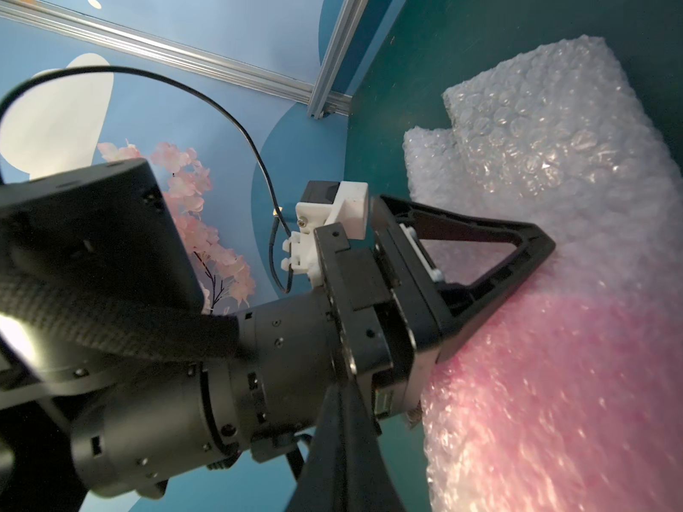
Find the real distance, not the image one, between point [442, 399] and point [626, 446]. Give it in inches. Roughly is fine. Approx. 2in.
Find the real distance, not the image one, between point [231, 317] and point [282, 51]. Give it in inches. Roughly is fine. Approx. 25in.
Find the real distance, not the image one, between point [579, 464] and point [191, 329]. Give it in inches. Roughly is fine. Approx. 6in.
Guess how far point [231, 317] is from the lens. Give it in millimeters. Approx. 120mm.
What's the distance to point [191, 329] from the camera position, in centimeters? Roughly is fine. Approx. 10cm.
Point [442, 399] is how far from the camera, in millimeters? Approx. 129mm.
